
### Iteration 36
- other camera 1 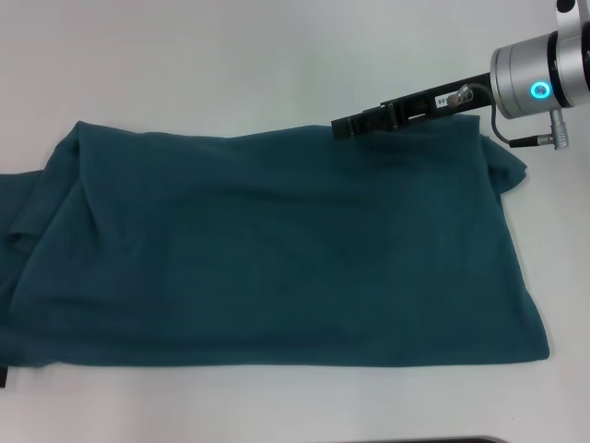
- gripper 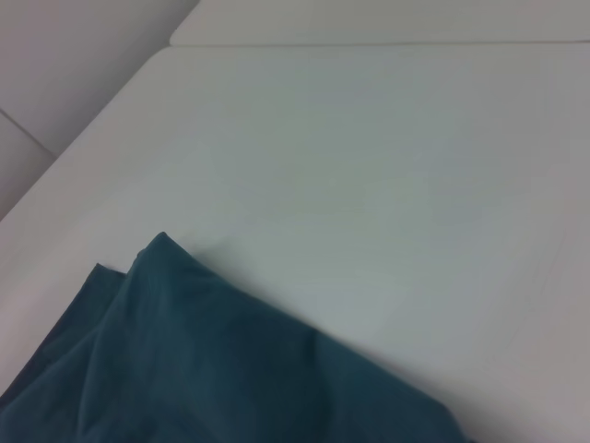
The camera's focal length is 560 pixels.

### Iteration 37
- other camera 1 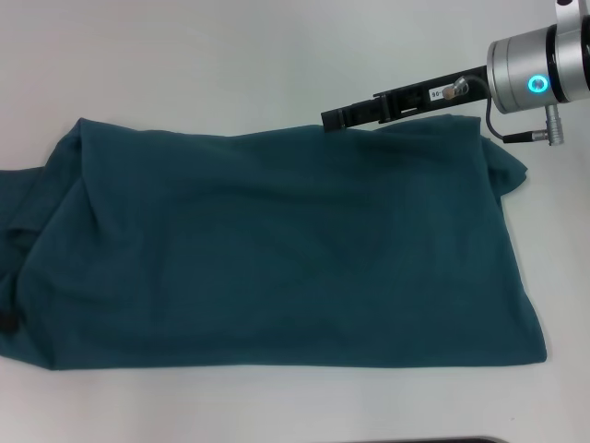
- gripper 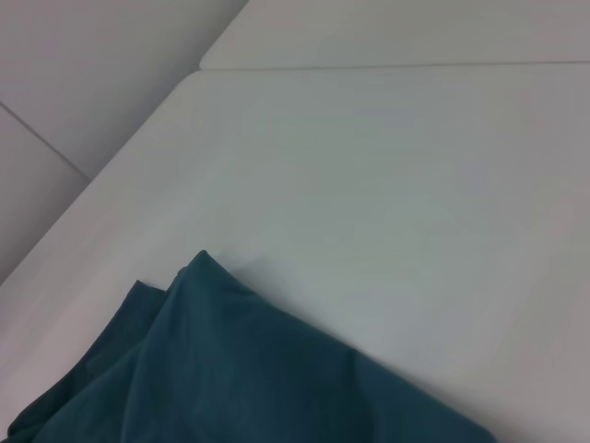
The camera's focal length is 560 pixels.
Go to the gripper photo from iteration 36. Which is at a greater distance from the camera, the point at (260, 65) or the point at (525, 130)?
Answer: The point at (260, 65).
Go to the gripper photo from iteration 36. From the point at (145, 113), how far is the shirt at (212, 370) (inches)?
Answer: 15.8 in.
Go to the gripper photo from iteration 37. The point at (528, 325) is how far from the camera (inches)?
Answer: 11.1 in.
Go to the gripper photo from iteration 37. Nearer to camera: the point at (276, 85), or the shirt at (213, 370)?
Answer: The shirt at (213, 370).
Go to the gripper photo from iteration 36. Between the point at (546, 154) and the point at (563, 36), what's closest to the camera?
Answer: The point at (546, 154).
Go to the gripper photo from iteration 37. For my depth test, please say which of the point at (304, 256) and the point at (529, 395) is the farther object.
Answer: The point at (304, 256).
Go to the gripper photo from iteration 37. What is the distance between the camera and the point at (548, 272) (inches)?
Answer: 11.6 in.
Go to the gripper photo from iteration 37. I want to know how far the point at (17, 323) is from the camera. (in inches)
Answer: 23.7 in.
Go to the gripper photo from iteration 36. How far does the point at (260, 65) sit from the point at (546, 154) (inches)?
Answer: 13.1 in.
